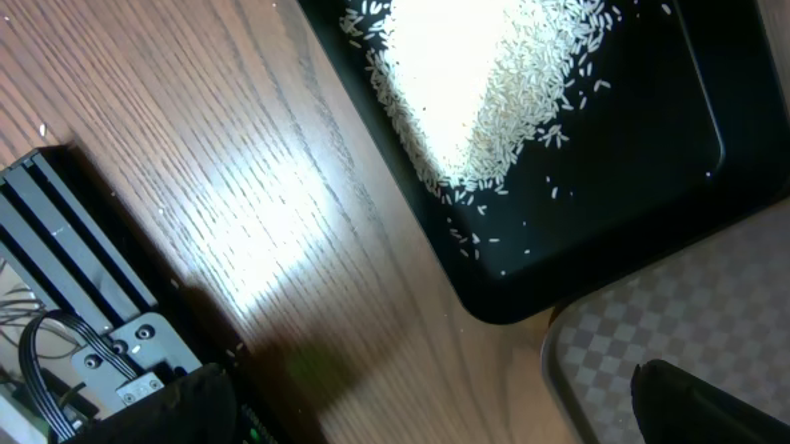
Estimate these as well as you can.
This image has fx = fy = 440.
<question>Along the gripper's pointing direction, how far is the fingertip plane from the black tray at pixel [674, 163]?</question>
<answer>0.175 m forward.</answer>
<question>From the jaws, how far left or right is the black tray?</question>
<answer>From here, 0.144 m to the right.</answer>
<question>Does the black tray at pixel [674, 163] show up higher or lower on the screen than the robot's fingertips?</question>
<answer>In the camera image, the black tray at pixel [674, 163] appears higher than the robot's fingertips.</answer>
